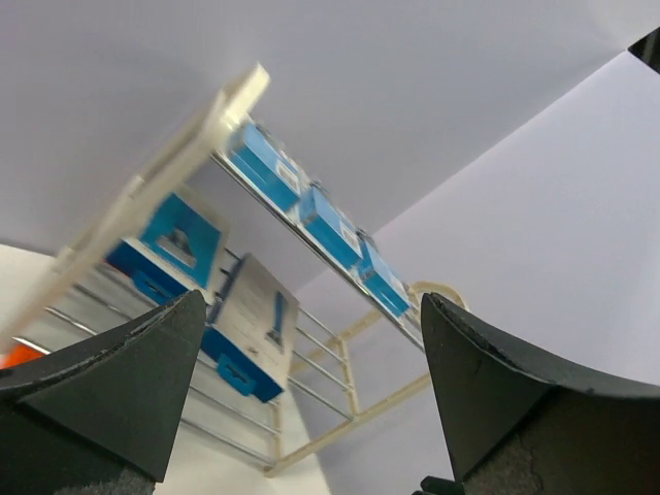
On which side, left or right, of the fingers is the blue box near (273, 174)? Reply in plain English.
To grasp the blue box near (273, 174), the jaws have to slide left.

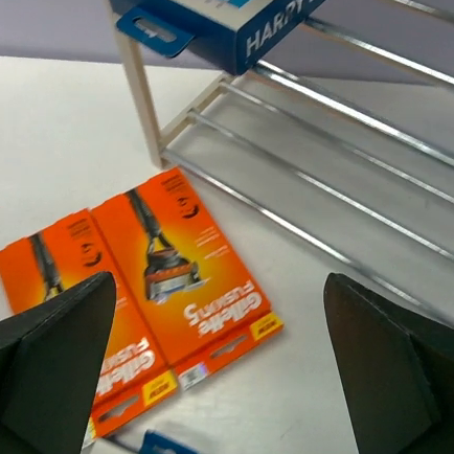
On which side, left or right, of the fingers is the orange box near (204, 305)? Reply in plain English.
To grasp the orange box near (204, 305), the jaws have to slide left.

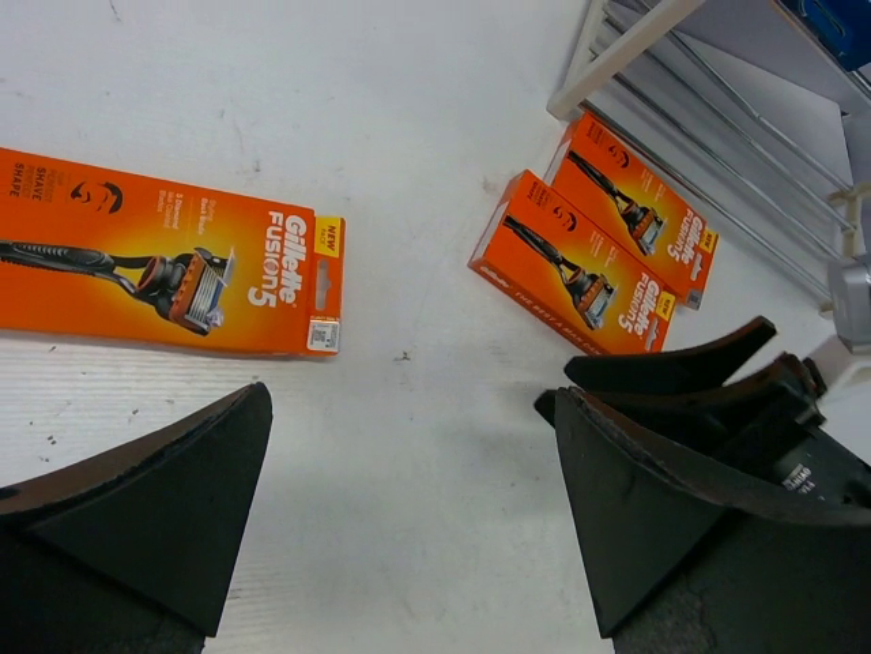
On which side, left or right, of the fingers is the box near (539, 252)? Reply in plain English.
To grasp the box near (539, 252), the jaws have to slide right.

